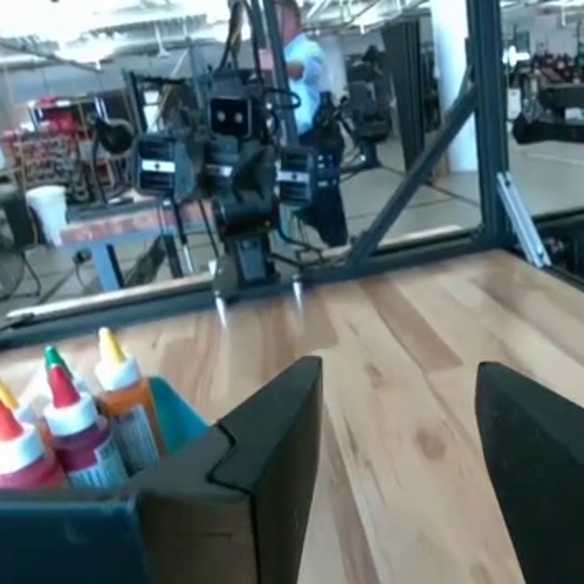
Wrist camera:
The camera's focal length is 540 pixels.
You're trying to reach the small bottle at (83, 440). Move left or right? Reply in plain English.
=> Relative to my fingers, the small bottle at (83, 440) is on my left.
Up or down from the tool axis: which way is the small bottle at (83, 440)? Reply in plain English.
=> In the gripper's own frame, the vertical direction toward the small bottle at (83, 440) is down.
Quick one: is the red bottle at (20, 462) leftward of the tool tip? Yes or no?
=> Yes.
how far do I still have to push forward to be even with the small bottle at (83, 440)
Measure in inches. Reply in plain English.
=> The forward distance from the fingertips along the approach axis to the small bottle at (83, 440) is 7.0 inches.
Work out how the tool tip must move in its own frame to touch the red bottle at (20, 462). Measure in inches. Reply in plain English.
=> The hand-frame displacement from the fingertips to the red bottle at (20, 462) is 7.8 inches left, 5.2 inches down and 5.8 inches forward.
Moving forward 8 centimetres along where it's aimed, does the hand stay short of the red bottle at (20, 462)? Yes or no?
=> Yes.
